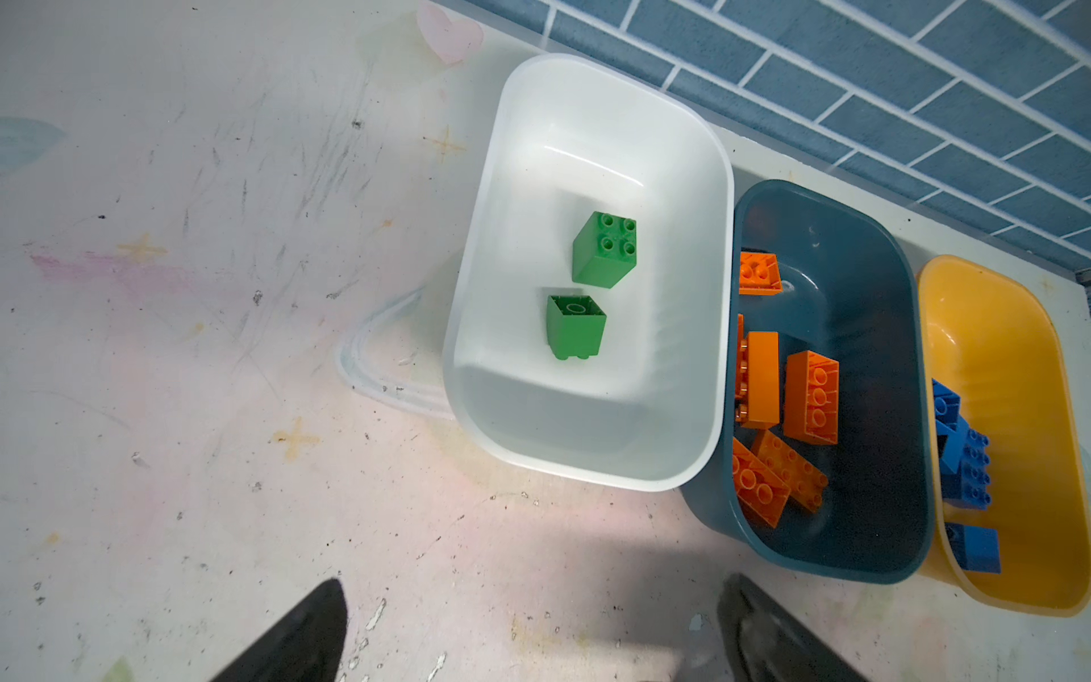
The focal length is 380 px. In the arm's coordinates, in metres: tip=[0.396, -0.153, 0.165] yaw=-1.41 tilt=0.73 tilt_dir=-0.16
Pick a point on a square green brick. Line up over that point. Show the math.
Square green brick: pixel (604, 245)
Spot straight below the gripper: (457, 514)
Offset right in the picture ≈ 0.086 m
Offset up in the picture ≈ 0.161 m
Picture right, in the arm's axes = (cos(yaw), sin(yaw)) = (cos(-1.41), sin(-1.41)) = (0.160, -0.987)
Picture up, in the arm's axes = (-sin(yaw), cos(yaw)) = (0.987, 0.160)
Move = offset right * picture right + offset up * picture up = 0.086 * (0.160, -0.987) + 0.161 * (0.987, 0.160) = (0.173, -0.059) m
New position = tip + move = (0.396, -0.153) + (0.173, -0.059) = (0.569, -0.212) m
Length of the move = sqrt(0.173^2 + (-0.059)^2) = 0.183 m
Lined up to begin with (within 0.02 m)? 0.183 >= 0.02, so no
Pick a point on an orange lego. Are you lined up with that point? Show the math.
Orange lego: pixel (812, 373)
Spot straight below the gripper: (457, 514)
Offset right in the picture ≈ 0.272 m
Offset up in the picture ≈ 0.094 m
Picture right, in the arm's axes = (cos(yaw), sin(yaw)) = (cos(-1.41), sin(-1.41)) = (0.160, -0.987)
Picture up, in the arm's axes = (-sin(yaw), cos(yaw)) = (0.987, 0.160)
Move = offset right * picture right + offset up * picture up = 0.272 * (0.160, -0.987) + 0.094 * (0.987, 0.160) = (0.136, -0.253) m
New position = tip + move = (0.396, -0.153) + (0.136, -0.253) = (0.532, -0.406) m
Length of the move = sqrt(0.136^2 + (-0.253)^2) = 0.287 m
Lined up (within 0.02 m)? 0.287 >= 0.02, so no
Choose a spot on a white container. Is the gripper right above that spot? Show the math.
White container: pixel (596, 143)
Spot straight below the gripper: (457, 514)
Offset right in the picture ≈ 0.093 m
Offset up in the picture ≈ 0.253 m
Picture right, in the arm's axes = (cos(yaw), sin(yaw)) = (cos(-1.41), sin(-1.41)) = (0.160, -0.987)
Picture up, in the arm's axes = (-sin(yaw), cos(yaw)) = (0.987, 0.160)
Move = offset right * picture right + offset up * picture up = 0.093 * (0.160, -0.987) + 0.253 * (0.987, 0.160) = (0.265, -0.051) m
New position = tip + move = (0.396, -0.153) + (0.265, -0.051) = (0.661, -0.204) m
Length of the move = sqrt(0.265^2 + (-0.051)^2) = 0.270 m
Lined up (within 0.02 m)? 0.270 >= 0.02, so no
